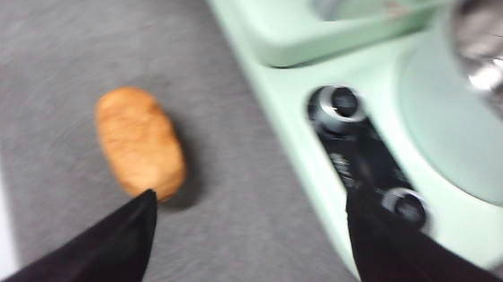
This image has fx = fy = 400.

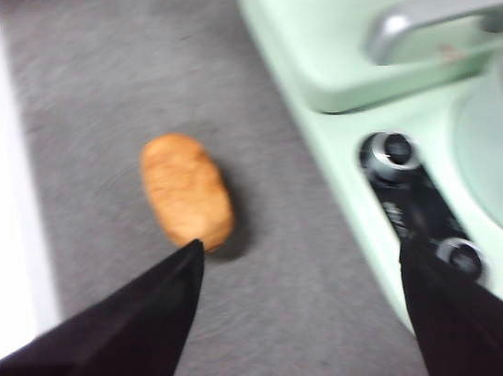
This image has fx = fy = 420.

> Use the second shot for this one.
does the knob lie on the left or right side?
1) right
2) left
1
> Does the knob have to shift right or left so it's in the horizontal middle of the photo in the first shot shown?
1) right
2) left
2
